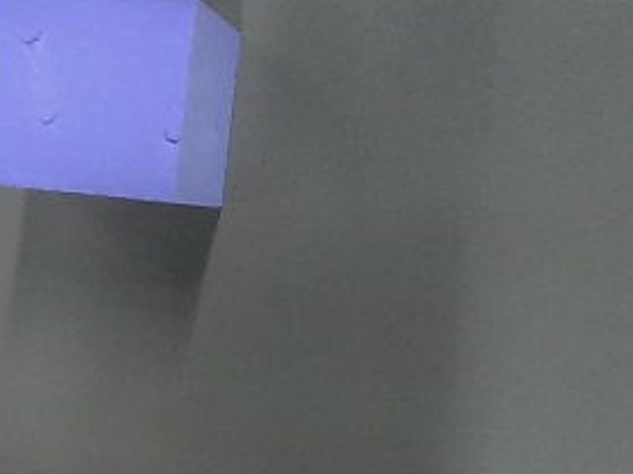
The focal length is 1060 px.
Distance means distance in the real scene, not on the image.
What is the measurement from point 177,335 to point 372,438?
74 mm

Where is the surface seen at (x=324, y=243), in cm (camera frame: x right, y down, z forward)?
(0.3, 0.2, 36.3)

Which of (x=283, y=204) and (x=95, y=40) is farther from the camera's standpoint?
(x=283, y=204)

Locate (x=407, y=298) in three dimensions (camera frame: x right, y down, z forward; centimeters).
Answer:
(3.1, 2.1, 35.9)

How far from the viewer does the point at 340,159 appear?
0.362 meters

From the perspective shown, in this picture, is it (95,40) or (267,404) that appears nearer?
(95,40)

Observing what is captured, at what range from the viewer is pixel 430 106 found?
1.172 ft

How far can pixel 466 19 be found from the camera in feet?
1.165

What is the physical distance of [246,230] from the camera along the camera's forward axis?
0.366m

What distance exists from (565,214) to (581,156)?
20 millimetres

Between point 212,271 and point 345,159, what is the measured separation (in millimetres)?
59

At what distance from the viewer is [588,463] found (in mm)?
351

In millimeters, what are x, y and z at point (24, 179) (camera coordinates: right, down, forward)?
(-84, -17, 315)

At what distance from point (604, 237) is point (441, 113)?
69 mm

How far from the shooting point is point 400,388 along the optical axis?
359mm

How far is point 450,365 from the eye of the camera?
35.7 centimetres

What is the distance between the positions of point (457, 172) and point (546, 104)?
0.038 m

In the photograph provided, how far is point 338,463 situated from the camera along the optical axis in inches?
14.27

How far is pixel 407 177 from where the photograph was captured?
358 mm

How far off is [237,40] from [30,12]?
2.90 inches
